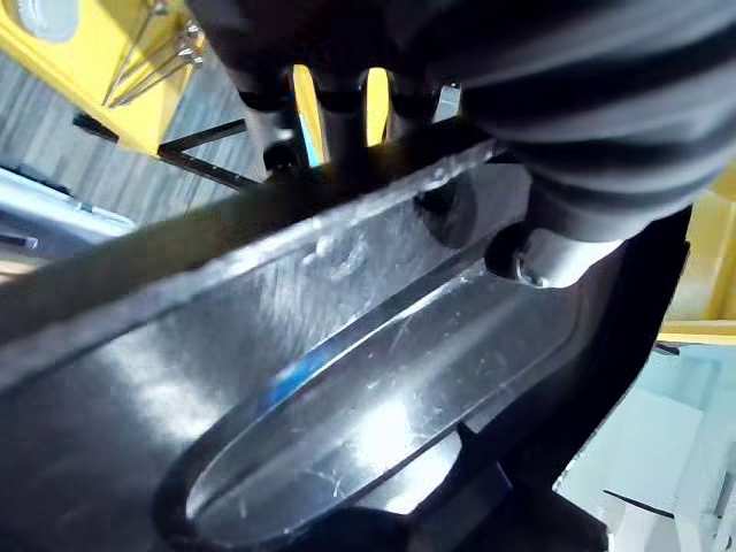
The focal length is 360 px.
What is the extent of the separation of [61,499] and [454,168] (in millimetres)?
115

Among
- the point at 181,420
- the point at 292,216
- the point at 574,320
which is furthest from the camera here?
the point at 574,320

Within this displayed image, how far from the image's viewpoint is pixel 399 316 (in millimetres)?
108

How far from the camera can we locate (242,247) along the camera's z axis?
5.1 centimetres

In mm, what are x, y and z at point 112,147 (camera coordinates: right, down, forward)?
(-598, -338, 817)

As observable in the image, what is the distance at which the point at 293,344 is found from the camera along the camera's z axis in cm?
8.9

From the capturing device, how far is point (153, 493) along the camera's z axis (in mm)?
96

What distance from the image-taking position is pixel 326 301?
8.8cm

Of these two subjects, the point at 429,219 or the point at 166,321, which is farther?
the point at 429,219

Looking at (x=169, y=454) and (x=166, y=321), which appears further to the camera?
(x=169, y=454)

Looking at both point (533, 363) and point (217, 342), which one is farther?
point (533, 363)

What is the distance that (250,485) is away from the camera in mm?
115

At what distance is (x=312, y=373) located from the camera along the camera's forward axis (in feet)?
0.318

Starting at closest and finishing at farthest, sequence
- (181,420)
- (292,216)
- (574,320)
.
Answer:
(292,216) → (181,420) → (574,320)

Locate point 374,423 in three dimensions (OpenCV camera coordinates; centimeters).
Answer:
(-0.1, 4.7, 13.3)

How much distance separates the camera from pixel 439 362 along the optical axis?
136 mm

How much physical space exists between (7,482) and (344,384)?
0.247ft

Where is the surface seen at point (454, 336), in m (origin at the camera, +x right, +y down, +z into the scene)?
(0.029, 0.015, 0.133)

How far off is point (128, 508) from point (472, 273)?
120 mm

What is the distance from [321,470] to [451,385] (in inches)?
2.36

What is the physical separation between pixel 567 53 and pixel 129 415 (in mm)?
94

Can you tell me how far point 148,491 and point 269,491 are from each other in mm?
38

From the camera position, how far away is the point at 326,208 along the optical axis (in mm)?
56
